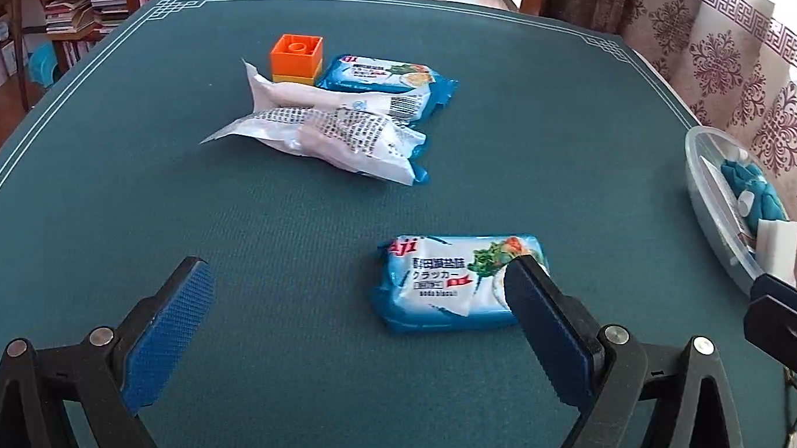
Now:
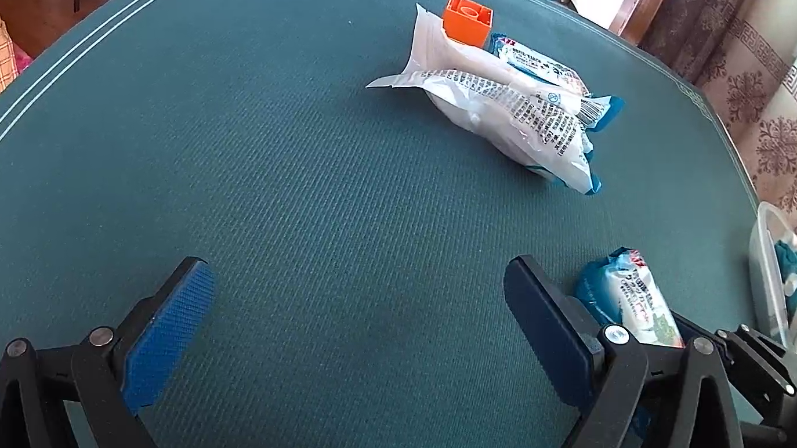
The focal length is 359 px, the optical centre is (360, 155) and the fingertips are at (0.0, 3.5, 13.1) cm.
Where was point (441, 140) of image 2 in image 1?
[281, 168]
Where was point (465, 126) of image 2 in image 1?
[293, 152]
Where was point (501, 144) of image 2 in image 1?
[328, 159]
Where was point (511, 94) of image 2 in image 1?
[317, 115]
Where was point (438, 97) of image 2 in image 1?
[253, 136]
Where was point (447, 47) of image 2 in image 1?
[264, 89]
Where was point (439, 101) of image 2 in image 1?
[258, 139]
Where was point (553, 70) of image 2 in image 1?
[395, 73]
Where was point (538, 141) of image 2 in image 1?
[347, 150]
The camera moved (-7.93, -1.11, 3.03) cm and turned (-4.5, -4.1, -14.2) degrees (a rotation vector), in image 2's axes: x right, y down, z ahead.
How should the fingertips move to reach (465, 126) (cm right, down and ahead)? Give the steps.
Same point in image 1: (293, 152)
Lens distortion: small
With the camera's turn undone = (293, 152) rotated by (4.5, 4.1, 14.2) degrees = (325, 111)
Parallax in x = 325 - 465 = -140 px
Pixels from centre = 325 - 360 = -35 px
Depth = (focal length · move right - pixels from centre · move ahead) / parallax = (359 · (-7.93) - (-35) · 3.03) / (-140) = (-2846.87 - (-106.05)) / (-140) = -2740.82 / (-140) = 19.6 cm
Right of the camera ≈ 5.9 cm
Down from the camera ≈ -1.7 cm
From the fingertips = (right, down, depth) - fingertips = (5.9, -1.7, 19.6) - (0.0, 3.5, 13.1) = (5.9, -5.2, 6.5) cm
Between the fingers? no
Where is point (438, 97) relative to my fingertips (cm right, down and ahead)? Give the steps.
Same point in image 1: (253, 136)
Lens distortion: small
With the camera's turn undone = (253, 136) rotated by (4.5, 4.1, 14.2) degrees = (291, 86)
Parallax in x = 291 - 438 = -147 px
Pixels from centre = 291 - 360 = -69 px
Depth = (focal length · move right - pixels from centre · move ahead) / parallax = (359 · (-7.93) - (-69) · 3.03) / (-147) = (-2846.87 - (-209.07)) / (-147) = -2637.8 / (-147) = 17.9 cm
Right of the camera = (x - centre x) · depth / focal length = (438 - 360) · 17.9 / 359 = 3.9 cm
Down from the camera = (y - centre y) · depth / focal length = (97 - 155) · 17.9 / 359 = -2.9 cm
From the fingertips = (right, down, depth) - fingertips = (3.9, -2.9, 17.9) - (0.0, 3.5, 13.1) = (3.9, -6.4, 4.8) cm
Between the fingers? no
